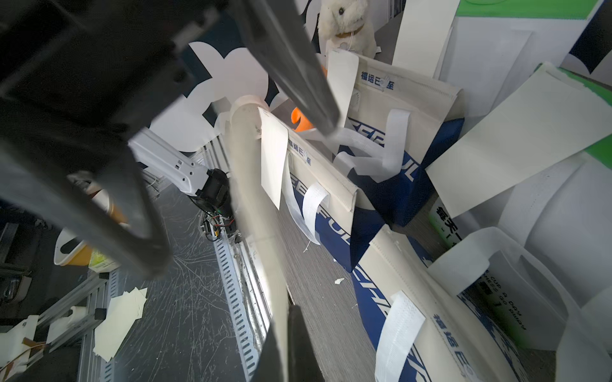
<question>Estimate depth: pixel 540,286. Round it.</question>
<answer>Around 8 inches.</answer>
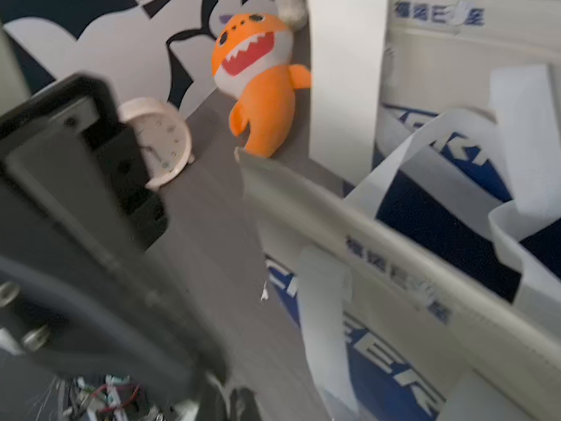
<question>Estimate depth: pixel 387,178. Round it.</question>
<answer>Around 9 inches.</answer>
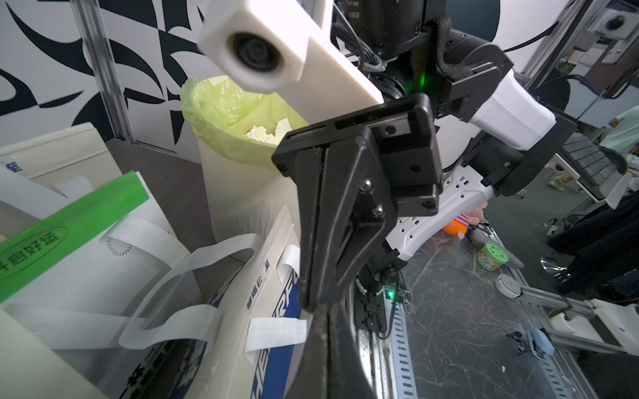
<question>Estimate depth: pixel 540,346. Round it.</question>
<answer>Around 20 inches.</answer>
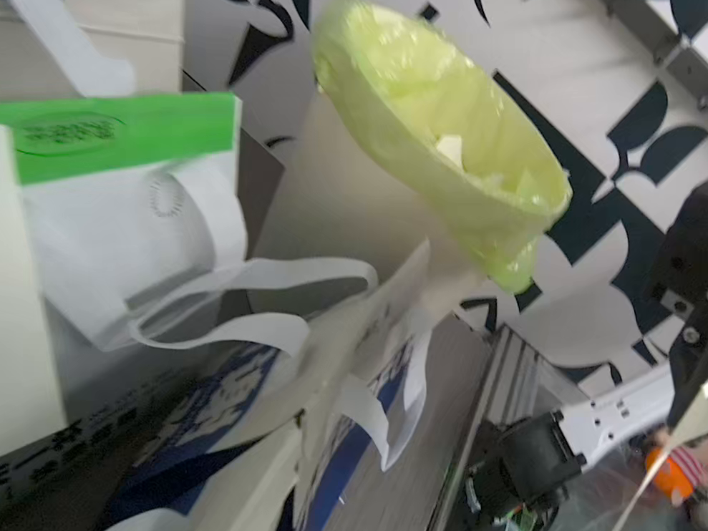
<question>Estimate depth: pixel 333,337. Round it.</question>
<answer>Around 11 inches.</answer>
